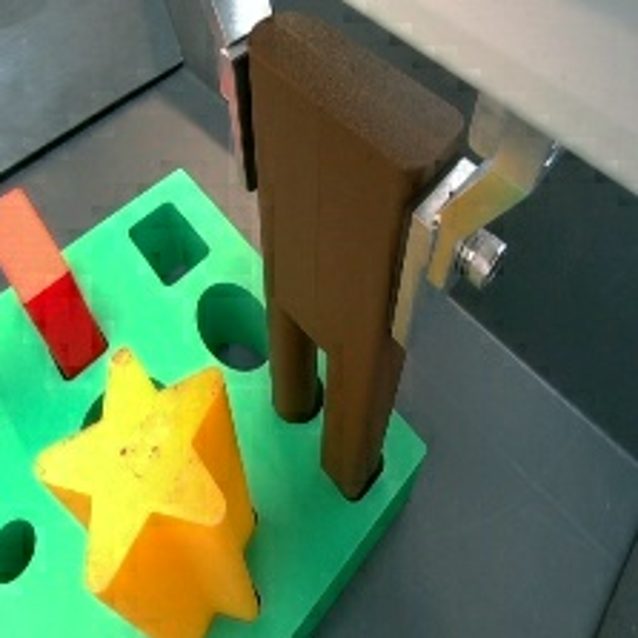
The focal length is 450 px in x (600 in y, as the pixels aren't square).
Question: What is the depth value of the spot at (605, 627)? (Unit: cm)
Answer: About 23 cm

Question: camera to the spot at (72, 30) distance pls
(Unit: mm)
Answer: About 418 mm

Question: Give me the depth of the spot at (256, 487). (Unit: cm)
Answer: About 22 cm

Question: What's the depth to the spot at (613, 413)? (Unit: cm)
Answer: About 28 cm

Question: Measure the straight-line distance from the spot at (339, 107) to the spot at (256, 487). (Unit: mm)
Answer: About 154 mm

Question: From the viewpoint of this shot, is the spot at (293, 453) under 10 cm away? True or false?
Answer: False

